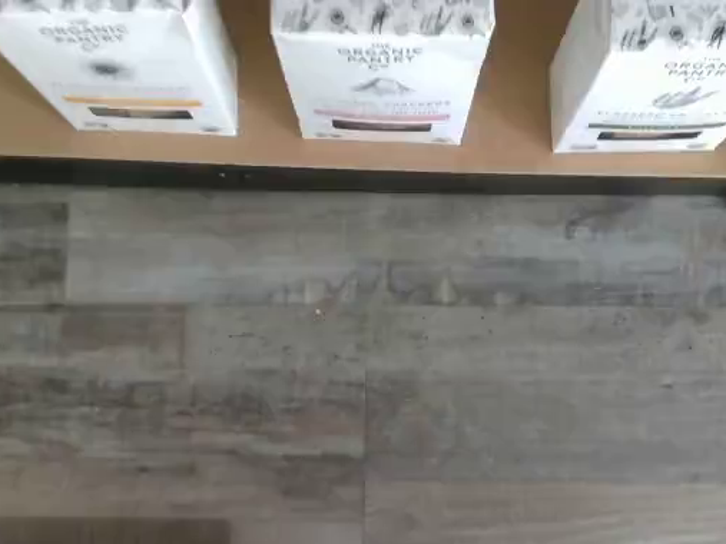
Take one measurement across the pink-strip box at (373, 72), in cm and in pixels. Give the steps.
Real size ≈ 11.9 cm
Endpoints: (282, 72), (478, 72)
Size in pixels = 478 - 282 = 196 px
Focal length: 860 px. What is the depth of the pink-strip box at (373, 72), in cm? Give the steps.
Depth = focal length × real size / size in pixels = 860 × 11.9 / 196 = 52.2 cm
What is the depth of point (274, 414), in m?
0.701
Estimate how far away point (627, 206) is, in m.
0.725
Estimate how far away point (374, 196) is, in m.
0.723
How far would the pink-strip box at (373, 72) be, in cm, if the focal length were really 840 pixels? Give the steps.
Depth = focal length × real size / size in pixels = 840 × 11.9 / 196 = 51.0 cm
